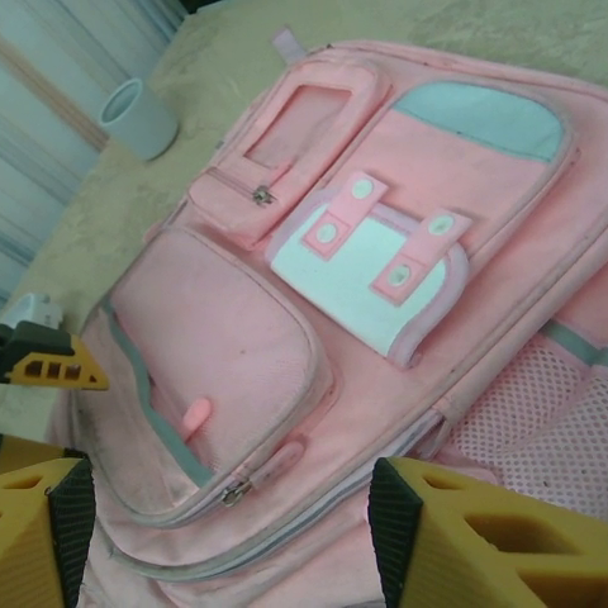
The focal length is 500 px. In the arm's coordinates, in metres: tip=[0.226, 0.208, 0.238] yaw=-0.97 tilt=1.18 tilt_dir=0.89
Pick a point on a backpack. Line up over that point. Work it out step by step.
Backpack: pixel (247, 297)
Going straight down, the gripper lands at: (440, 572)
Error right in the image ≈ -0.075 m
Error up in the image ≈ 0.151 m
Image right, in the arm's axes = (cos(yaw), sin(yaw)) = (cos(-0.97), sin(-0.97)) = (0.565, -0.825)
Image up, in the arm's axes = (-sin(yaw), cos(yaw)) = (0.825, 0.565)
Move = error right * image right + error up * image up = -0.075 * (0.565, -0.825) + 0.151 * (0.825, 0.565) = (0.082, 0.147) m
New position = tip + move = (0.226, 0.208) + (0.082, 0.147) = (0.308, 0.355) m
Distance to move = sqrt(0.082^2 + 0.147^2) = 0.168 m
Already lined up (within 0.02 m)? 0.168 >= 0.02, so no
